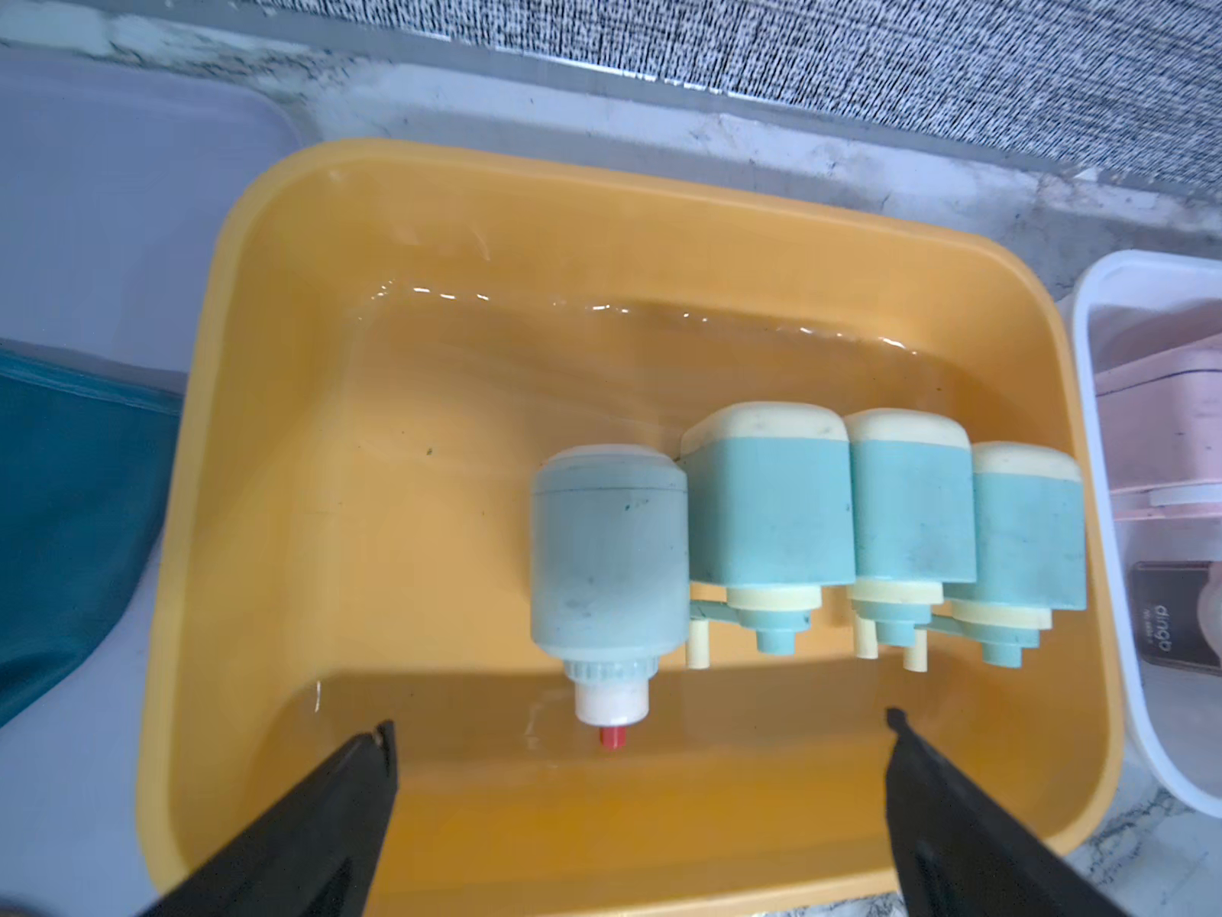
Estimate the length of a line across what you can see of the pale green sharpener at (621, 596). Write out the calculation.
True span ~ 5.0 cm
Edges: (531, 596), (689, 596)
Span in the image = 689 - 531 = 158 px
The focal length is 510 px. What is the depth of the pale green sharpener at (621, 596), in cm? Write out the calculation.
Depth = focal length * true span / span in the image = 510 * 5.0 / 158 = 16.1 cm
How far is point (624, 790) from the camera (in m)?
0.22
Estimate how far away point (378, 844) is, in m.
0.09
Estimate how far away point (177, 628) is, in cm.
14.7
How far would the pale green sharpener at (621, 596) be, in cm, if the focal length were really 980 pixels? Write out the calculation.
Depth = focal length * true span / span in the image = 980 * 5.0 / 158 = 31.0 cm
